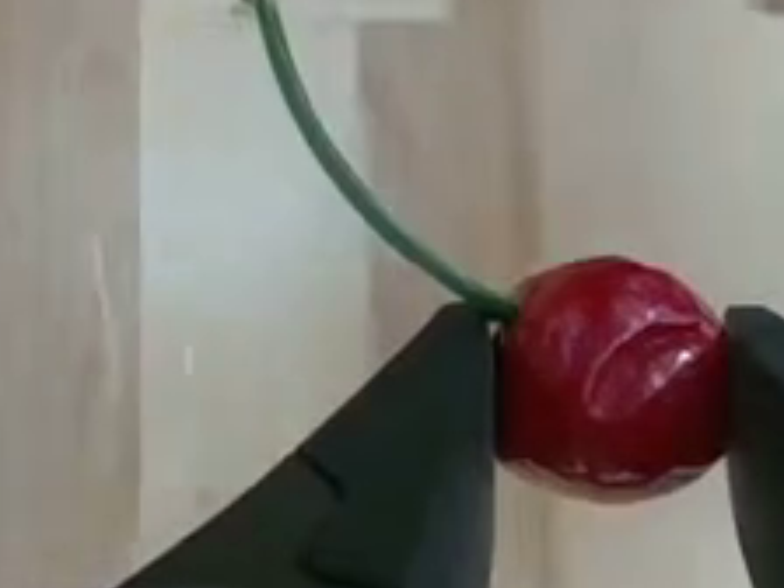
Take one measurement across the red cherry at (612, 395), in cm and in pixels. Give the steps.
Physical size ≈ 2.2 cm
Endpoints: (612, 257), (612, 502)
Apparent size = 502 − 257 = 245 px
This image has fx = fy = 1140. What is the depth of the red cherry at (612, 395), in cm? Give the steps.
Distance from the camera = focal length × physical size ÷ apparent size = 1140 × 2.2 ÷ 245 = 10.2 cm
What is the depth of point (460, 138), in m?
0.161
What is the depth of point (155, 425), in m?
0.156
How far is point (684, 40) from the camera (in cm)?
16.3
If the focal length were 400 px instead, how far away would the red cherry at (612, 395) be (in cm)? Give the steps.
Distance from the camera = focal length × physical size ÷ apparent size = 400 × 2.2 ÷ 245 = 3.6 cm
